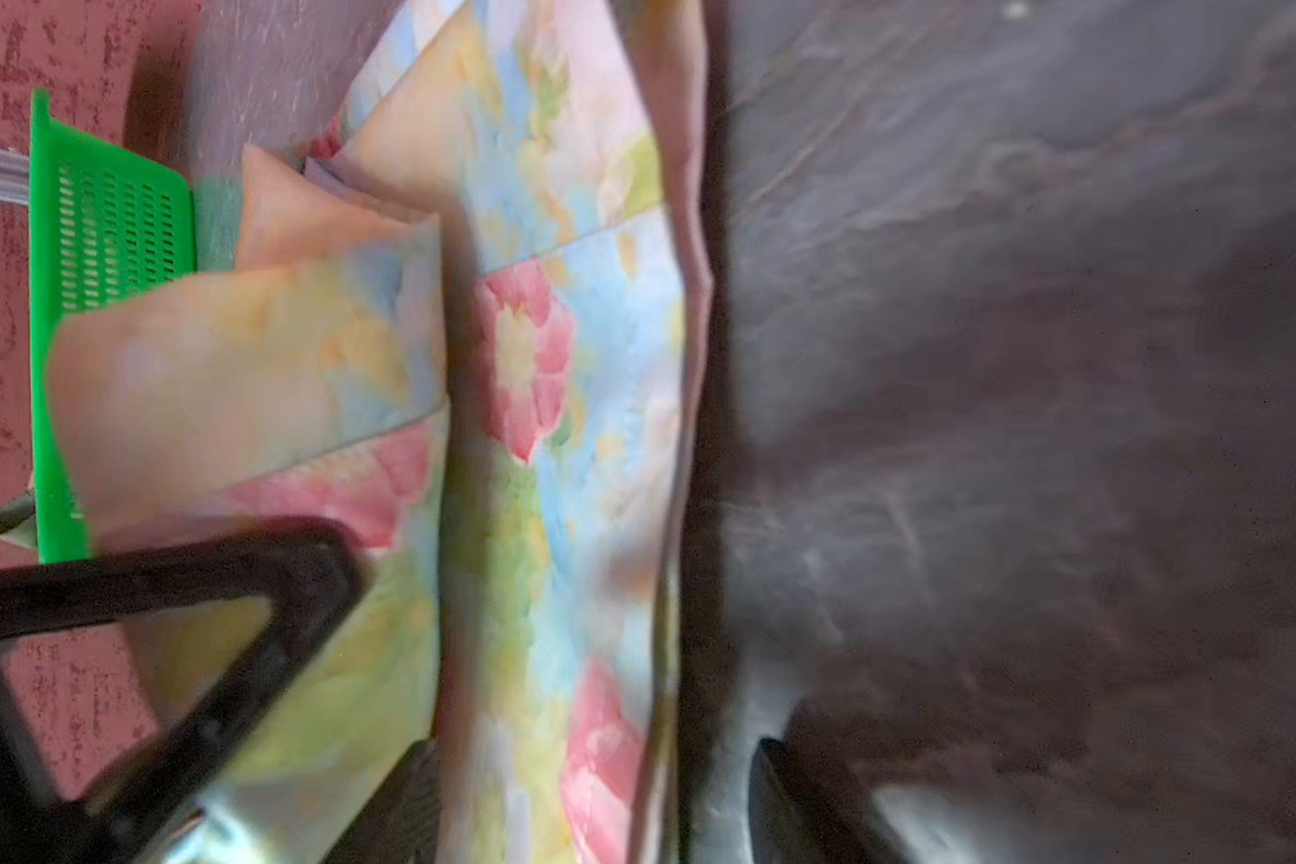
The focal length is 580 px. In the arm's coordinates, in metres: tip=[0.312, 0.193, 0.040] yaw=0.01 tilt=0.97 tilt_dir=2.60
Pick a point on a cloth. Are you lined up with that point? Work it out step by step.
Cloth: pixel (253, 393)
Going straight down, the gripper lands at: (644, 742)
Offset right in the image: about -0.055 m
Offset up in the image: about 0.060 m
Image right, in the arm's axes = (cos(yaw), sin(yaw)) = (cos(0.01), sin(0.01)) = (1.000, 0.010)
Image up, in the arm's axes = (-sin(yaw), cos(yaw)) = (-0.010, 1.000)
Move = offset right * image right + offset up * image up = -0.055 * (1.000, 0.010) + 0.060 * (-0.010, 1.000) = (-0.056, 0.059) m
Goal = tip + move = (0.312, 0.193) + (-0.056, 0.059) = (0.256, 0.252) m
Length of the move = sqrt((-0.056)^2 + 0.059^2) = 0.081 m
Lined up (within 0.02 m)? 0.081 >= 0.02, so no
